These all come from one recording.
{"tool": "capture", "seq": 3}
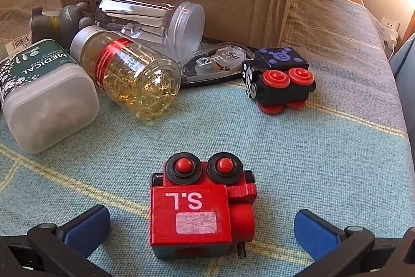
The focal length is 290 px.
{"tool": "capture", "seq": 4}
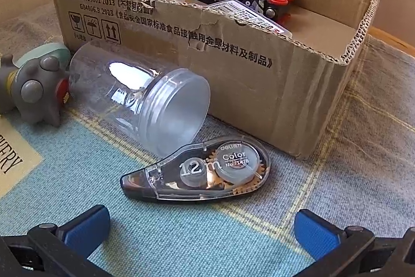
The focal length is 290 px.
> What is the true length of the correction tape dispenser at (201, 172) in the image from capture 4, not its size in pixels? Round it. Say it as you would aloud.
Nine centimetres
